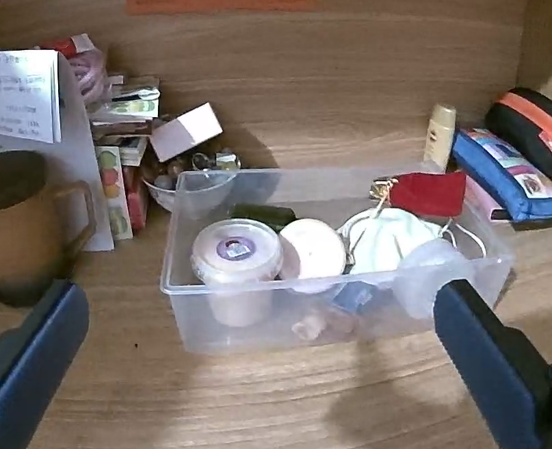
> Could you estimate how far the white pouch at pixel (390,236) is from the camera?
33.7 cm.
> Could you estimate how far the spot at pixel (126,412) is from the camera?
25.8 cm.
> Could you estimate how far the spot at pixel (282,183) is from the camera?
40.4 cm.
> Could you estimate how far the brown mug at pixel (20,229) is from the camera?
28.7 cm.
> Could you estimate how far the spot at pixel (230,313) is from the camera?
28.3 cm.
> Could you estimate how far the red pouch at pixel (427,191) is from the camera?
34.7 cm.
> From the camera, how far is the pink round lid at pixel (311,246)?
I'd estimate 33.9 cm.
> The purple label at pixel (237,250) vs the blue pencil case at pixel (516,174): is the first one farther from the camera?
No
